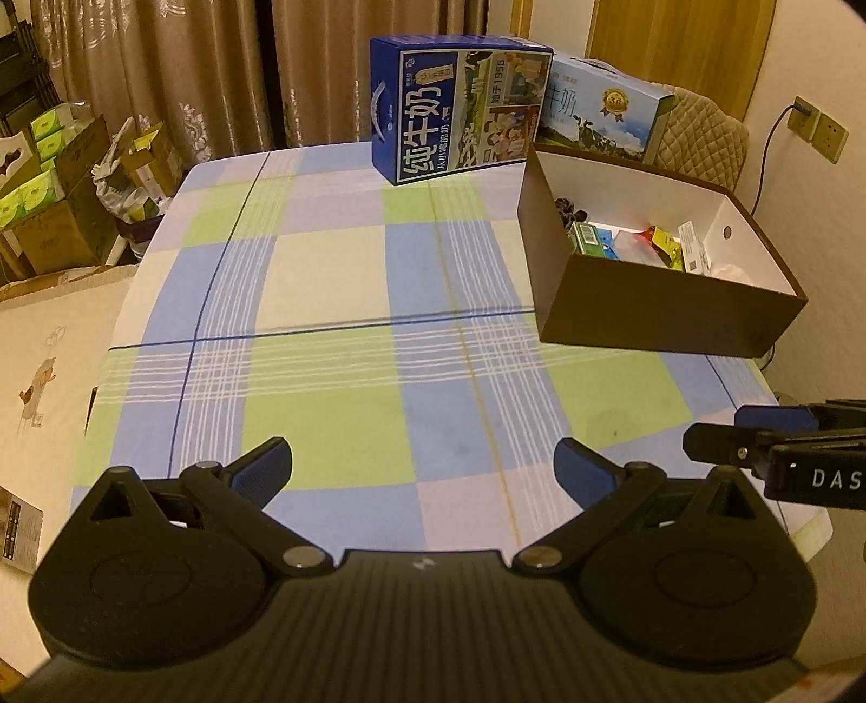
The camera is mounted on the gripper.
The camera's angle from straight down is 37 degrees.
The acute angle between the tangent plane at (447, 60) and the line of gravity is 0 degrees.
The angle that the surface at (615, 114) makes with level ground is 89 degrees.
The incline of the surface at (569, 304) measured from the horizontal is 90 degrees.
